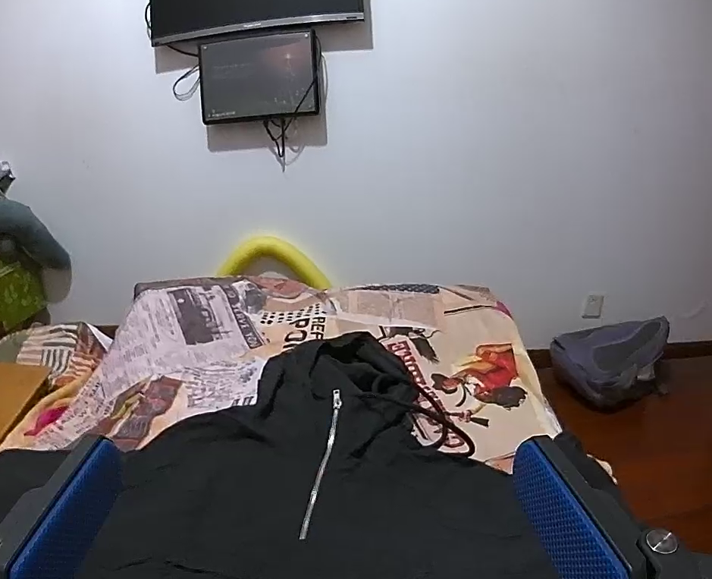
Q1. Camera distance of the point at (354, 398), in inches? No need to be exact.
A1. I'd estimate 23 inches.

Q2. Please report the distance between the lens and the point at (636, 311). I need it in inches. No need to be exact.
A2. Roughly 67 inches.

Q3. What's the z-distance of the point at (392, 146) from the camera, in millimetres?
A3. The depth is 1527 millimetres.

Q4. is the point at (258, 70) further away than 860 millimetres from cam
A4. Yep

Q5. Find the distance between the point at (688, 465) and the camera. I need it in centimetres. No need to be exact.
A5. The point at (688, 465) sits about 116 centimetres away.

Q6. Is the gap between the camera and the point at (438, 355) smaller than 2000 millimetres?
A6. Yep

